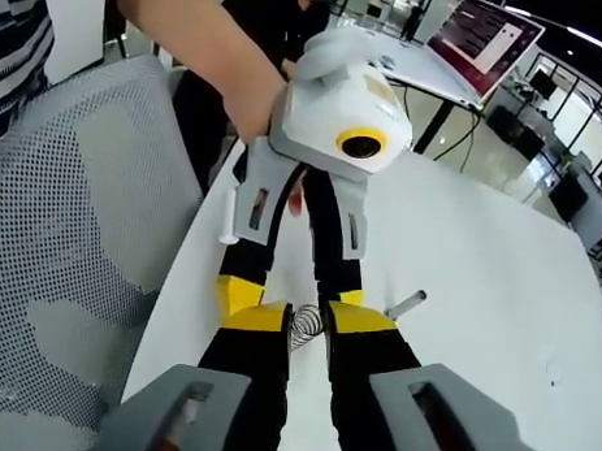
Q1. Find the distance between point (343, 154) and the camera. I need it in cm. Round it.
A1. 15cm

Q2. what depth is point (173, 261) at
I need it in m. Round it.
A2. 0.28m

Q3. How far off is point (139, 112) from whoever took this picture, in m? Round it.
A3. 0.19m

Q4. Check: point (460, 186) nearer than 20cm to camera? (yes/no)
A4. No

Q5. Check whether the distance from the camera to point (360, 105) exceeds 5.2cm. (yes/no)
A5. Yes

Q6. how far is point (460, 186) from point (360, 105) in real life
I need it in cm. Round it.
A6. 56cm

